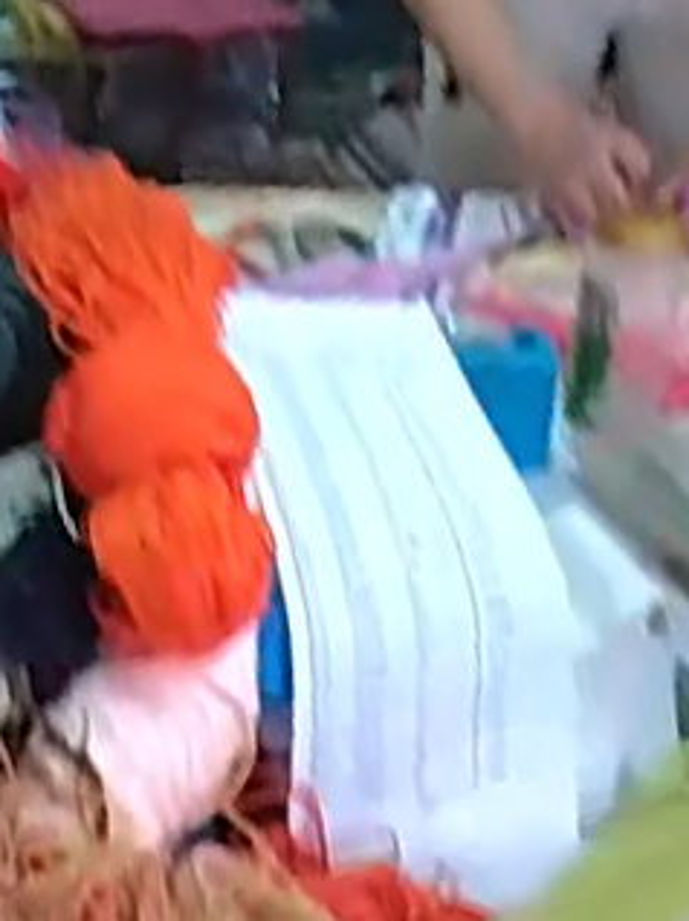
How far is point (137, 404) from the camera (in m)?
0.658
